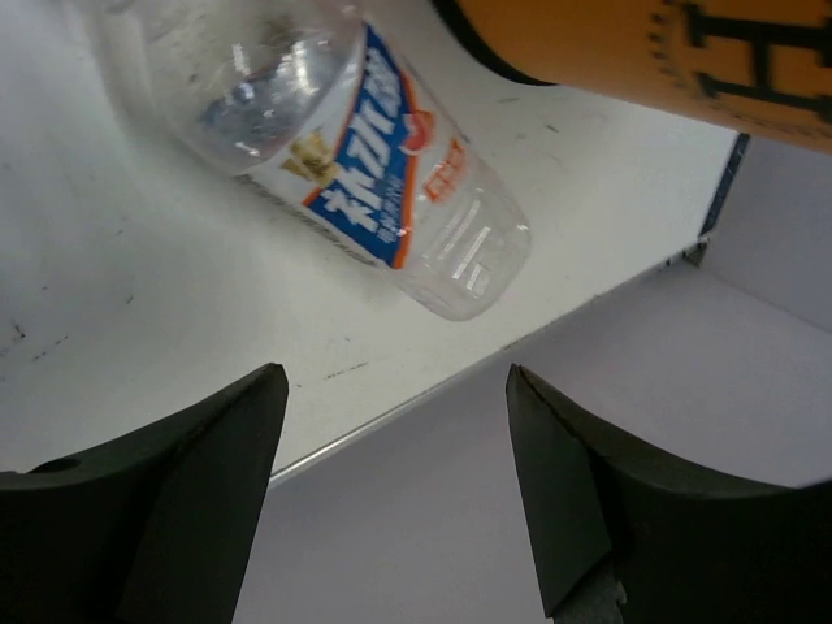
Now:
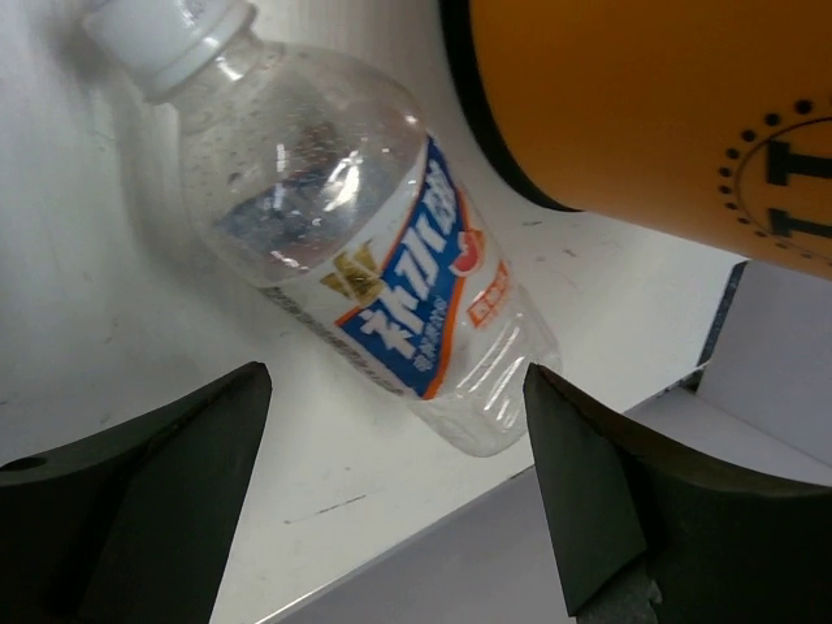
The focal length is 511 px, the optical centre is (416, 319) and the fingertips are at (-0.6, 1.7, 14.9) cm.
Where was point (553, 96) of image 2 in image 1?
out of view
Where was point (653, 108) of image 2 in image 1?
out of view
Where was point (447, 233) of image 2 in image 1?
[394, 116]
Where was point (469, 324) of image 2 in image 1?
[427, 199]
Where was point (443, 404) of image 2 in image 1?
[413, 273]
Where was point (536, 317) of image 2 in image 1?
[498, 191]
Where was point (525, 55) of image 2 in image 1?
out of view
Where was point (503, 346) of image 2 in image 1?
[464, 218]
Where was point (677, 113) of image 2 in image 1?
out of view
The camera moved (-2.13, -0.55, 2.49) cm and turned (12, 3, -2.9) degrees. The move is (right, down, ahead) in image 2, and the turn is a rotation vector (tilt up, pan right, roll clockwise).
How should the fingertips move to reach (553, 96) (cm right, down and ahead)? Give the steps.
Match in image 1: out of view, so can't triangulate
Depth ≈ 17.0 cm
Right of the camera = (x − centre x) × depth ÷ focal length = (553 − 416) × 17.0 ÷ 511 = 4.6 cm
Down from the camera = (y − centre y) × depth ÷ focal length = (96 − 319) × 17.0 ÷ 511 = -7.4 cm
From the fingertips = (right, down, depth) − fingertips = (4.6, -7.4, 17.0) − (-0.6, 1.7, 14.9) = (5.2, -9.1, 2.1) cm
Between the fingers? no
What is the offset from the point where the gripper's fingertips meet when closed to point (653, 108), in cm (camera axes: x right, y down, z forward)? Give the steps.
Match in image 1: out of view, so can't triangulate
Depth ≈ 14.5 cm
Right of the camera = (x − centre x) × depth ÷ focal length = (653 − 416) × 14.5 ÷ 511 = 6.7 cm
Down from the camera = (y − centre y) × depth ÷ focal length = (108 − 319) × 14.5 ÷ 511 = -6.0 cm
From the fingertips = (right, down, depth) − fingertips = (6.7, -6.0, 14.5) − (-0.6, 1.7, 14.9) = (7.3, -7.7, -0.4) cm
Between the fingers? no
